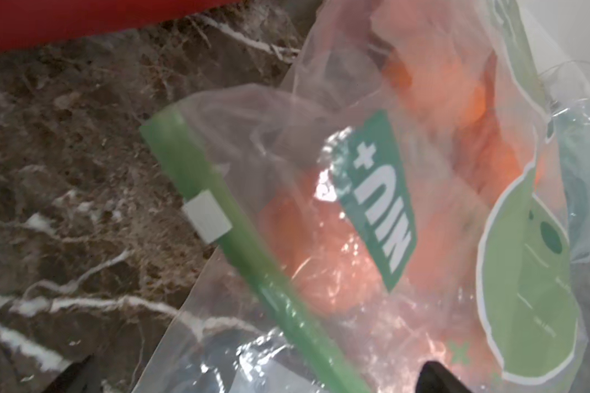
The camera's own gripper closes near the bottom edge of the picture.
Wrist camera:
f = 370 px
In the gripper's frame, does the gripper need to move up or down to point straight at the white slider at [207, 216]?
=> Up.
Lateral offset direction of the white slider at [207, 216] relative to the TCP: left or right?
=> Left.
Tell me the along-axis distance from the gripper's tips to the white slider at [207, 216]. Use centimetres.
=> Approx. 3 centimetres.
